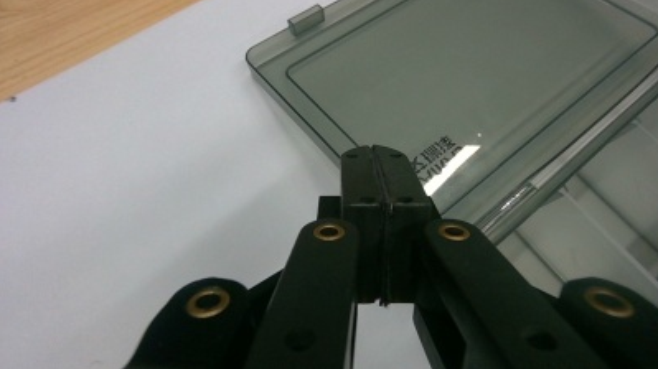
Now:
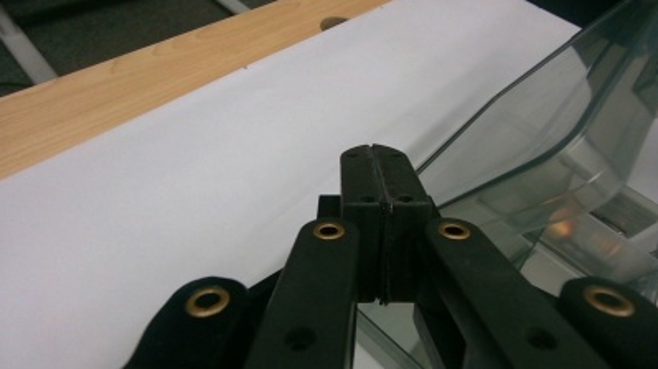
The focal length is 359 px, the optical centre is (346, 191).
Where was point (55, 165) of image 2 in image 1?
[102, 65]
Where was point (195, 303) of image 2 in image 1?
on the gripper
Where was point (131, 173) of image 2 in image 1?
[192, 81]
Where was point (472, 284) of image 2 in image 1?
on the gripper
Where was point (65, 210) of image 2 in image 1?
[117, 125]
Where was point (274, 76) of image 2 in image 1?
out of view
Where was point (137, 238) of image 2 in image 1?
[203, 169]
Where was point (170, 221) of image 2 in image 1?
[241, 150]
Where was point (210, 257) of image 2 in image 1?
[290, 202]
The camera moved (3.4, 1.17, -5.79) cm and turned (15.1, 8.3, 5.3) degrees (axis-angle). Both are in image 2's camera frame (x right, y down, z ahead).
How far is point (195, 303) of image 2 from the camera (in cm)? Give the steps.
Same point in image 1: it moves with the camera, so can't triangulate
Estimated depth ≈ 6.0 cm
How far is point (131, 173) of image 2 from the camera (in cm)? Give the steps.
Same point in image 1: (192, 81)
Lens distortion: small
With the camera's turn undone = (192, 81) rotated by (-15.1, -8.3, -5.3) degrees = (128, 192)
Parallax in y = 192 − 173 = 19 px
Pixels from centre = 192 − 191 = 1 px
Depth = (focal length × move down − pixels from centre × move ahead) ÷ parallax = (359 × 1.17 − 1 × (-5.79)) ÷ 19 = (420.03 − (-5.79)) ÷ 19 = 425.82 ÷ 19 = 22.4 cm
